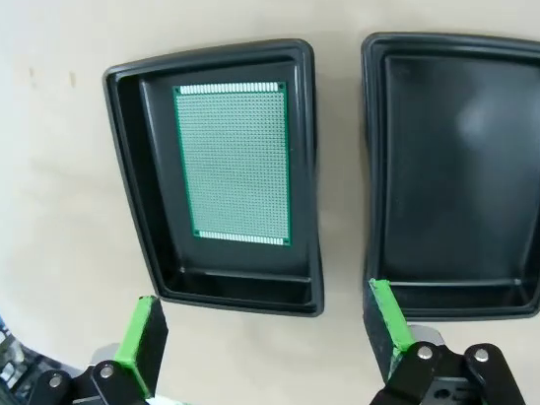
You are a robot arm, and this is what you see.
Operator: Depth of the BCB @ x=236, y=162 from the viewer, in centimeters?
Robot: 25 cm
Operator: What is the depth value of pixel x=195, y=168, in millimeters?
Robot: 257 mm
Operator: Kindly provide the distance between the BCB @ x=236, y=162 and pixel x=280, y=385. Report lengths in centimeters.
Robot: 25 cm
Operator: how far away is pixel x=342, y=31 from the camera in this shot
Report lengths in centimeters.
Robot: 19 cm
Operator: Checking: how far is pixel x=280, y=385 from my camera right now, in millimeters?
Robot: 347 mm
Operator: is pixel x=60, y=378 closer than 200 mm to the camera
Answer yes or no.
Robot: yes
